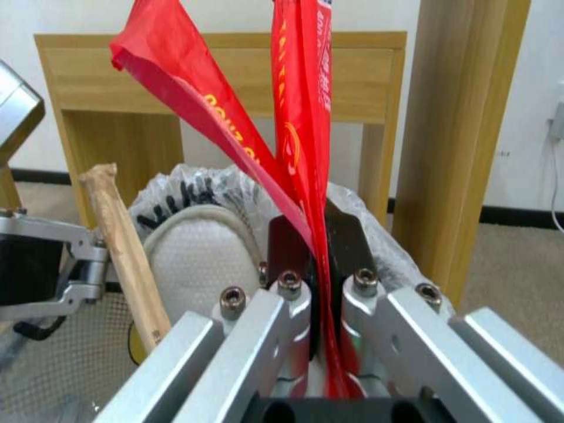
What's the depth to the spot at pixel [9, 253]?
12.3 cm
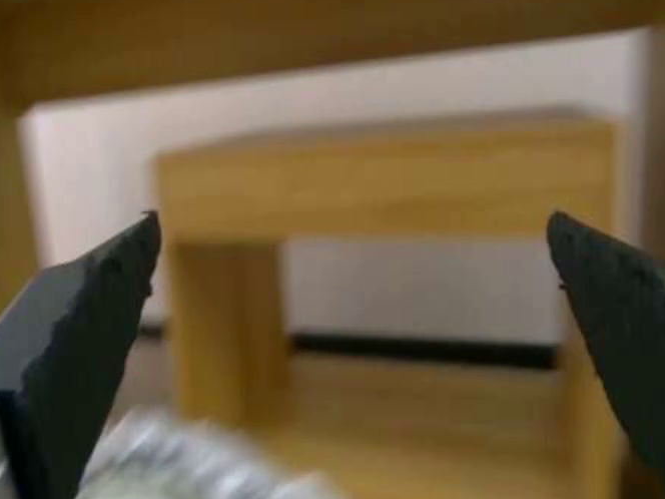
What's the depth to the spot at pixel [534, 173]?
51.5 cm
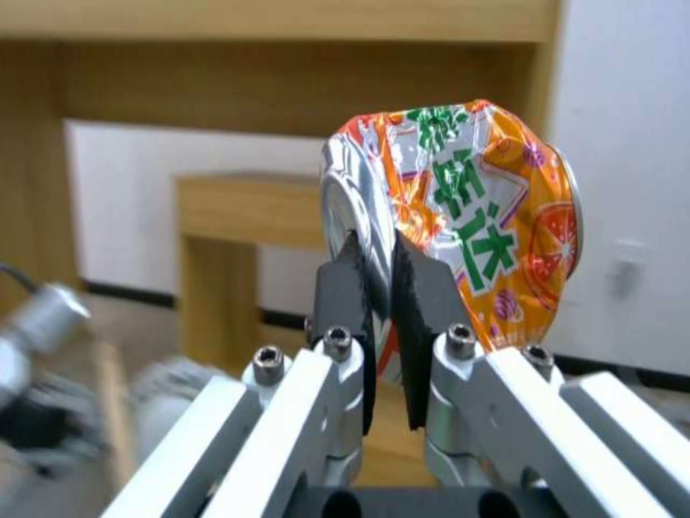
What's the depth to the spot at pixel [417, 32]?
54.5 cm
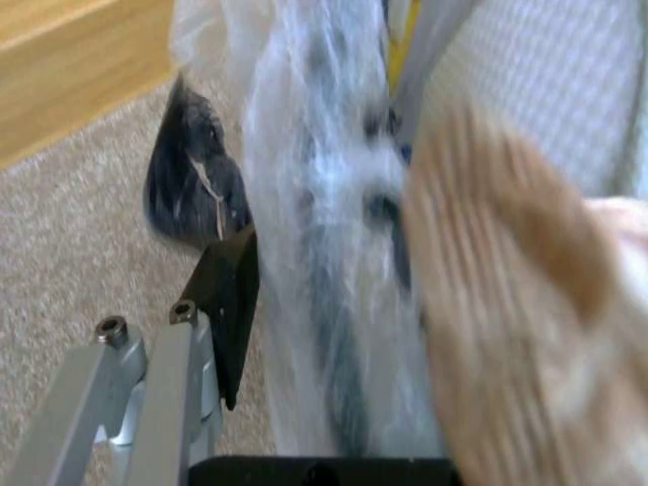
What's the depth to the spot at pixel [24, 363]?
27.2 cm
